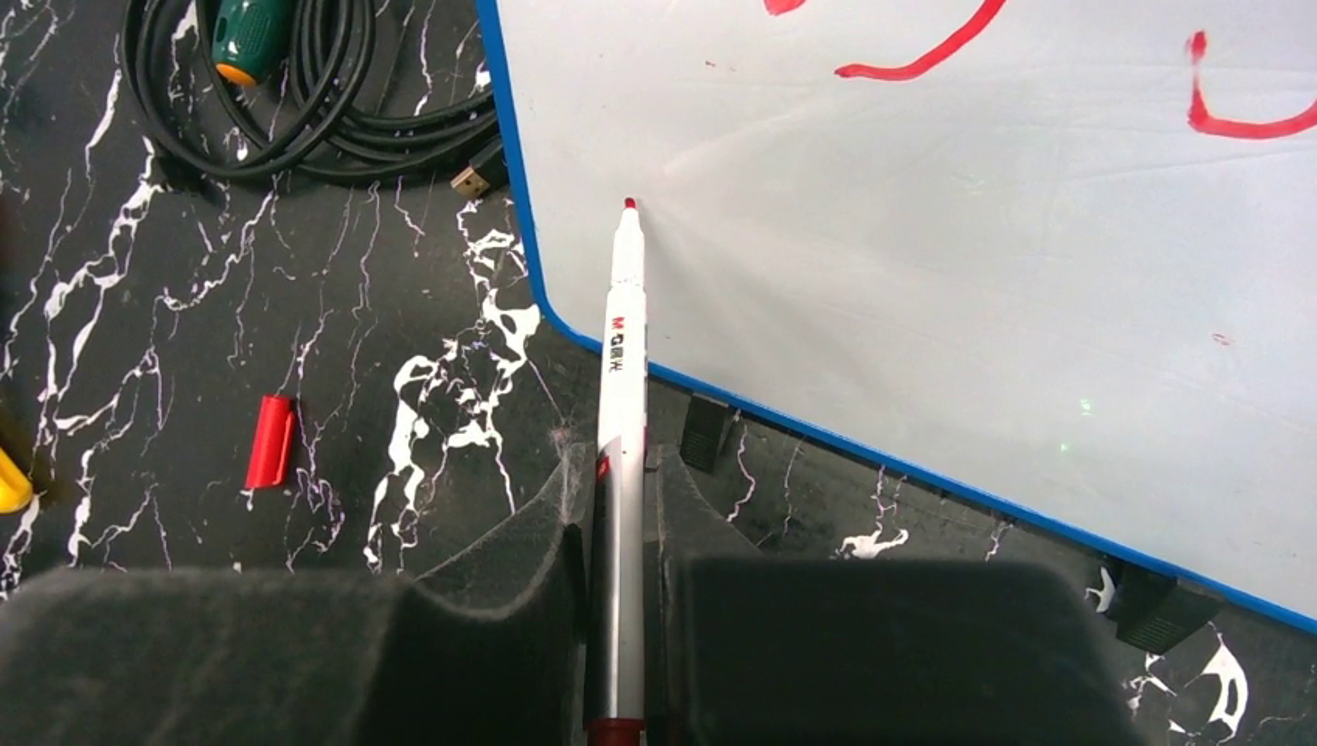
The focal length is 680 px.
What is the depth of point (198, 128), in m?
0.333
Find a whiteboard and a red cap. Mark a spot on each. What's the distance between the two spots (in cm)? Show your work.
Whiteboard: pixel (976, 193), depth ≈ 14.3 cm
Red cap: pixel (272, 442), depth ≈ 29.6 cm
Difference in the image plane ≈ 24.8 cm
Depth difference = 29.6 - 14.3 = 15.3 cm
Straight-line distance = √(difference in the image plane² + depth difference²) = √(24.8² + 15.3²) = 29.1 cm
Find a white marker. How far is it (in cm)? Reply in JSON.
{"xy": [611, 695], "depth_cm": 8.6}
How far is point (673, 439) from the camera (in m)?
0.261
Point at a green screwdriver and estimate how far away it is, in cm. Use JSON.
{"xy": [249, 45], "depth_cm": 30.1}
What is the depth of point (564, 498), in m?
0.109
